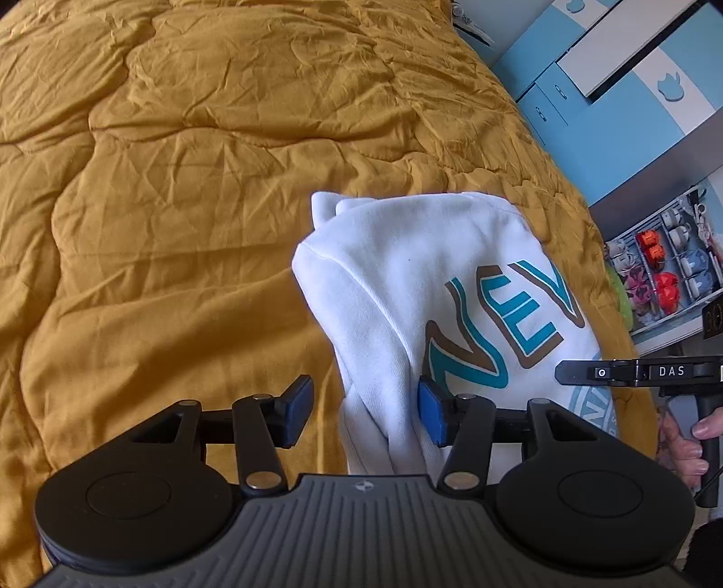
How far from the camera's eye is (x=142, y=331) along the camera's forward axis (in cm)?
15.0

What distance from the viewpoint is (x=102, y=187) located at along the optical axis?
7.07 inches

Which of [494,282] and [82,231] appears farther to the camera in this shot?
[494,282]

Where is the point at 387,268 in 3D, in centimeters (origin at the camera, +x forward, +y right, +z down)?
(19.0, 1.4, -1.9)

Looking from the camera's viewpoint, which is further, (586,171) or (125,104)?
(586,171)

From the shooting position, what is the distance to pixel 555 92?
1.308 meters

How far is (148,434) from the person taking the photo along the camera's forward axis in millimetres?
71

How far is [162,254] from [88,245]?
5.7cm

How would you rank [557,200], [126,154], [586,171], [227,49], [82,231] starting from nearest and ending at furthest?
1. [82,231]
2. [126,154]
3. [227,49]
4. [557,200]
5. [586,171]

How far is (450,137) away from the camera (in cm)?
37.6

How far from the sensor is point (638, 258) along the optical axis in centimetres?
126.3

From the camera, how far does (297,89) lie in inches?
12.22

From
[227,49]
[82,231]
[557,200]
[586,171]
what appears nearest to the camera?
[82,231]

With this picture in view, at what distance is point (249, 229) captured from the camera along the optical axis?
8.58 inches

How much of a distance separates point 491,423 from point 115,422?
169 millimetres

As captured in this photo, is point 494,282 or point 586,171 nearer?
point 494,282

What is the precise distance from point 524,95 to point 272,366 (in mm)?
2054

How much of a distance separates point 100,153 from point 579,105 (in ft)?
5.960

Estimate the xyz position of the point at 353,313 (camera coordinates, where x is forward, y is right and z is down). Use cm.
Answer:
(16.7, -0.5, 0.6)

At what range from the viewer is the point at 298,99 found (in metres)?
0.303

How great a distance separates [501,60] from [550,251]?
2.040 m

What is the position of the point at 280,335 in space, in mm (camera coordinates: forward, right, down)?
(189, -47, 19)
